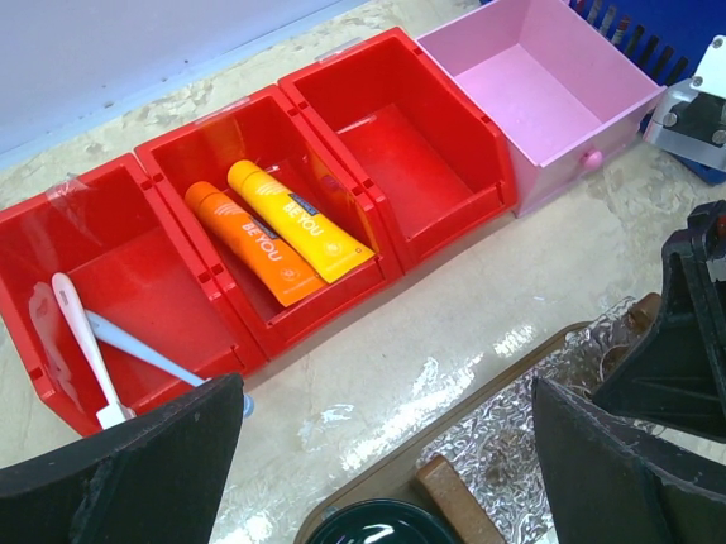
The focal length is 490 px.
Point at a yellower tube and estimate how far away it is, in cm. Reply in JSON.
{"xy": [300, 219], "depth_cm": 38.9}
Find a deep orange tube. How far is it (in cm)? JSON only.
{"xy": [247, 244], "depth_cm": 37.4}
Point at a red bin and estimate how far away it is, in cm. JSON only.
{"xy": [405, 166], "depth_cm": 46.0}
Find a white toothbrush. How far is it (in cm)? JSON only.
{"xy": [80, 334], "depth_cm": 35.3}
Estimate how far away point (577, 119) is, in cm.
49.3
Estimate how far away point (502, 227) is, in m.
0.446
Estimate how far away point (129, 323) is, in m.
0.387
